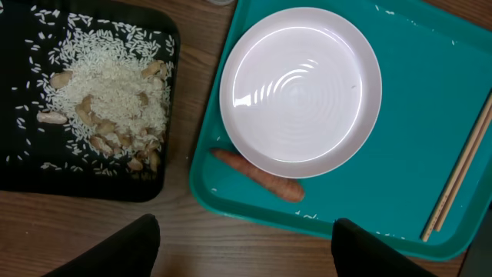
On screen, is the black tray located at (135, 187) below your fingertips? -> no
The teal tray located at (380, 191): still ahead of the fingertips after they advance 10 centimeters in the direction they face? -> yes
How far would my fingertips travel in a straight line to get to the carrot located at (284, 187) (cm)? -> 20.1
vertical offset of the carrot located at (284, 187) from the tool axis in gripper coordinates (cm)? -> down by 10.5
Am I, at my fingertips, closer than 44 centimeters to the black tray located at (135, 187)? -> yes
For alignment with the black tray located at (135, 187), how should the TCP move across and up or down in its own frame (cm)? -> left by 12.6, down by 10.1
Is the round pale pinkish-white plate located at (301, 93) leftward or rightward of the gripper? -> right
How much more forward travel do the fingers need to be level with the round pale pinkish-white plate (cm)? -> 21.5
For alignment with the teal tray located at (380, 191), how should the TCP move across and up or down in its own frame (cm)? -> right by 18.1, down by 13.9
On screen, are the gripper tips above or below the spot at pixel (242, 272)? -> above
